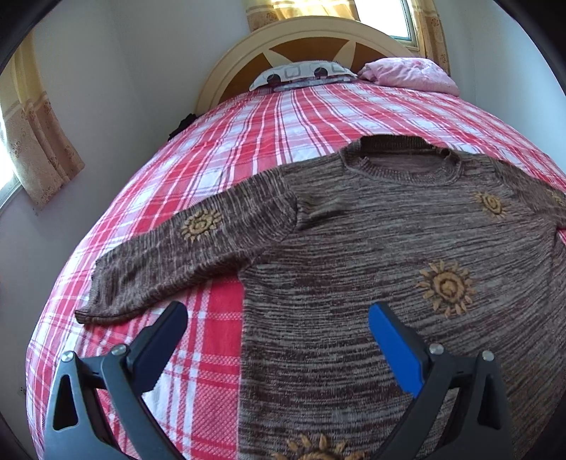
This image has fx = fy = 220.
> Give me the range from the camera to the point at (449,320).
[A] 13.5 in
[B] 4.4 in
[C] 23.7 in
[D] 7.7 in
B
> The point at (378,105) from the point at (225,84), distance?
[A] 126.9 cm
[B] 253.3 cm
A
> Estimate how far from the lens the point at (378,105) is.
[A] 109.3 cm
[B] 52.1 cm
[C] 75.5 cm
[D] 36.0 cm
B
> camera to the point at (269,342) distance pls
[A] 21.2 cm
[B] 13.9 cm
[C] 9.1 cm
B
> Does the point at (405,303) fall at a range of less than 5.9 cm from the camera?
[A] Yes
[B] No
B
